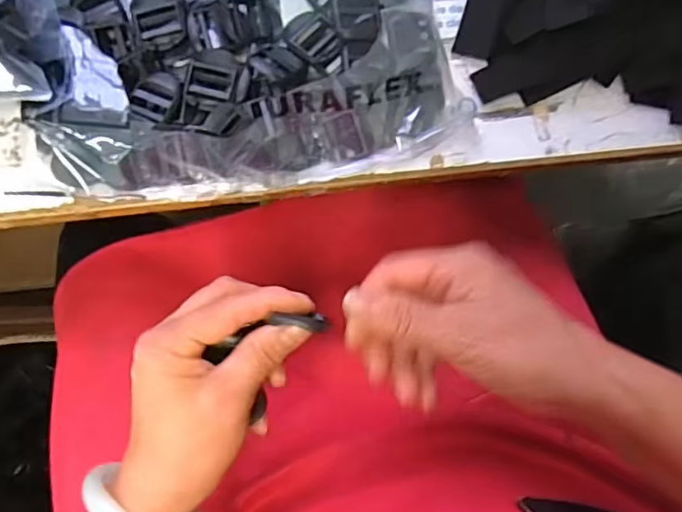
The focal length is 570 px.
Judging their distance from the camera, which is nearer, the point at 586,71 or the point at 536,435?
the point at 536,435

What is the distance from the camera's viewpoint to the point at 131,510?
0.266 meters

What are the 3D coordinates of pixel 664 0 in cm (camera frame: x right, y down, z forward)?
(19.6, -15.6, 36.7)

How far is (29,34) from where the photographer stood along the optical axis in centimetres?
33.9

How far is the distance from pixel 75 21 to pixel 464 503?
0.368 meters

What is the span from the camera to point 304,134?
35.0 centimetres

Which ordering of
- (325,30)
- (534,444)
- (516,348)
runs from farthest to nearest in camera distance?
(325,30) → (534,444) → (516,348)

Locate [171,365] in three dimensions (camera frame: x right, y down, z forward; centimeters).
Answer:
(-8.3, 5.4, 27.2)

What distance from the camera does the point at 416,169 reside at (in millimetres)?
378

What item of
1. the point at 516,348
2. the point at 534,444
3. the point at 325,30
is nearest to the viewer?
the point at 516,348

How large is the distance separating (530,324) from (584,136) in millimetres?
175

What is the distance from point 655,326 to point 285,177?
2.153 ft

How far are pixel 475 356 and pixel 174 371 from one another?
145mm

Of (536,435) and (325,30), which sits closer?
(536,435)

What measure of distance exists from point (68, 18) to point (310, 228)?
0.750ft

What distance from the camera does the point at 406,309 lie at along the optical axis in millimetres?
283

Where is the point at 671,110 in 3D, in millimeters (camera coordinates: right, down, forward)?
(213, -94, 389)

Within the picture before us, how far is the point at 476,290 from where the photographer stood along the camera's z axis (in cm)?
28.5

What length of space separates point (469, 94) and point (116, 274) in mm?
293

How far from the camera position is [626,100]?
39.2cm

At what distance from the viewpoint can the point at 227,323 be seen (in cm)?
28.5

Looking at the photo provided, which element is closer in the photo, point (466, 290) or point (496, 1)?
point (466, 290)

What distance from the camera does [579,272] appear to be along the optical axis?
0.982 m
